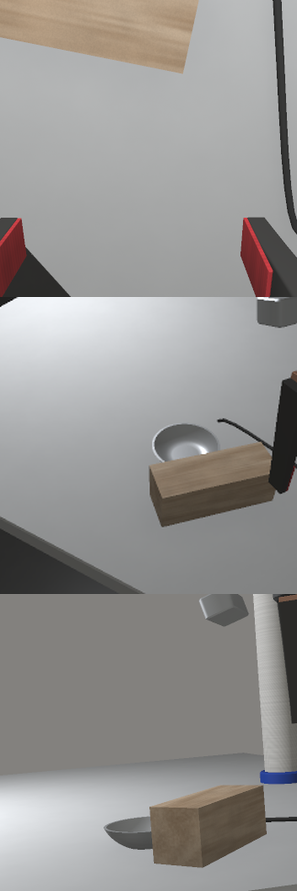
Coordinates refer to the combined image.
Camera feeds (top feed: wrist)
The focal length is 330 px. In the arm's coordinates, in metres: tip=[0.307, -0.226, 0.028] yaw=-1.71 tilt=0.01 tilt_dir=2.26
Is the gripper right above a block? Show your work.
Block: pixel (81, 12)
Going straight down, the gripper lands at: (146, 140)
Error right in the picture ≈ -0.030 m
Error up in the picture ≈ 0.087 m
Picture right, in the arm's axes = (cos(yaw), sin(yaw)) = (cos(-1.71), sin(-1.71)) = (-0.139, -0.990)
Picture up, in the arm's axes = (-sin(yaw), cos(yaw)) = (0.990, -0.139)
Move = error right × picture right + error up × picture up = -0.030 × (-0.139, -0.990) + 0.087 × (0.990, -0.139) = (0.090, 0.018) m
Goal = tip + move = (0.307, -0.226) + (0.090, 0.018) = (0.397, -0.208) m
Distance to move = √(0.090² + 0.018²) = 0.092 m
Lined up (within 0.02 m)? 0.092 ≥ 0.02, so no
